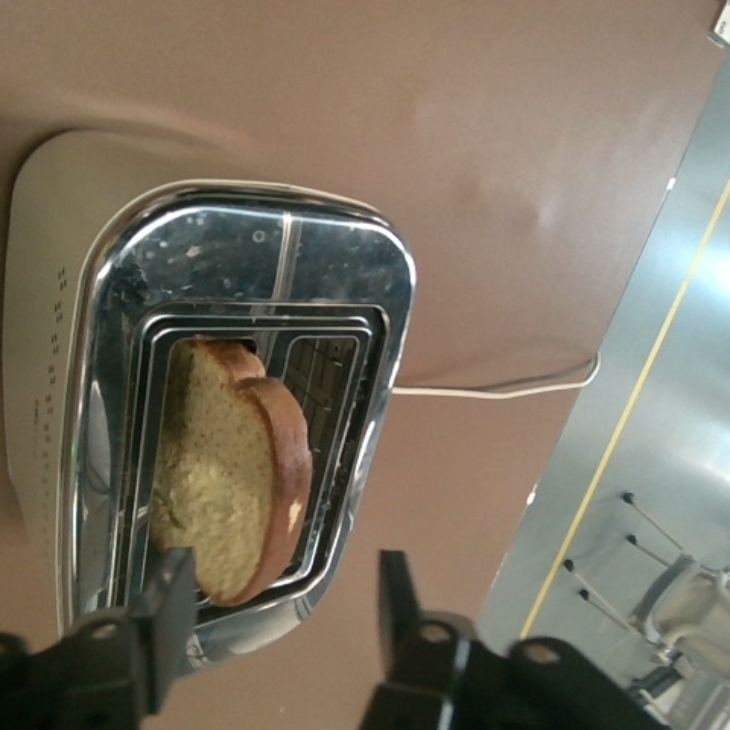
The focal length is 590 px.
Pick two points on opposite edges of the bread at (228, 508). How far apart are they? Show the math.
Actual size ~ 10.8 cm
Opposite edges: (216, 604), (249, 352)
Size in pixels = sqrt((249 - 216)**2 + (604 - 352)**2) = 254 px
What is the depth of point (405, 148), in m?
0.467
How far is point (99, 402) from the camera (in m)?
0.217
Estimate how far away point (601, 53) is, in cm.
54.3
